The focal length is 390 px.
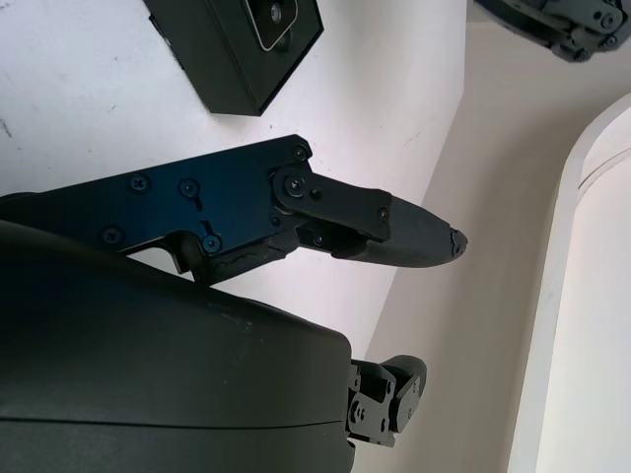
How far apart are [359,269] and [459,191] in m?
0.517

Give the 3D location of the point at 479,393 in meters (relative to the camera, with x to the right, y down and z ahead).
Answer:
(0.294, 0.295, 0.727)

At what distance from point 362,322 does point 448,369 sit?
26.9 cm

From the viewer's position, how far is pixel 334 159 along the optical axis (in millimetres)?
392

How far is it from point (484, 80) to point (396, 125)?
678mm

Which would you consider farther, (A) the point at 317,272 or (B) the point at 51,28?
(A) the point at 317,272

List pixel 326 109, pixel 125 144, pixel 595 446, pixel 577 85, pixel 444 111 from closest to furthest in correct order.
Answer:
pixel 125 144, pixel 326 109, pixel 595 446, pixel 444 111, pixel 577 85

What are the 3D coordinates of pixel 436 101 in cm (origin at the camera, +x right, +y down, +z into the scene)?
(20.8, -25.3, 71.4)

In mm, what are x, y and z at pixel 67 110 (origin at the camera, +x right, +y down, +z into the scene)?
(-107, -53, 160)

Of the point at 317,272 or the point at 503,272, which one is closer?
the point at 317,272

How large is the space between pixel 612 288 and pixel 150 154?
2.898 ft

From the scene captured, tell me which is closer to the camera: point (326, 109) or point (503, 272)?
point (326, 109)

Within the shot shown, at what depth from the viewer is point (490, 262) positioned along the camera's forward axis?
85.2 cm

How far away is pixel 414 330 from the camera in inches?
31.67

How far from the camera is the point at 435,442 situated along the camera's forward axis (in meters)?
0.704

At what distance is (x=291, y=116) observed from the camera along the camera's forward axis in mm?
308

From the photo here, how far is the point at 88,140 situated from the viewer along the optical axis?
0.171 metres

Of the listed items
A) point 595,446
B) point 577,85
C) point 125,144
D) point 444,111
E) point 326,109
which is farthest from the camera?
point 577,85

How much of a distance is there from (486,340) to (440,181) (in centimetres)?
39.2

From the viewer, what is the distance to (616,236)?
0.814 m

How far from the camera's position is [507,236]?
2.872 ft

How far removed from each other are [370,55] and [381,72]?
4.3 cm

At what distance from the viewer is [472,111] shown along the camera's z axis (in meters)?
1.030
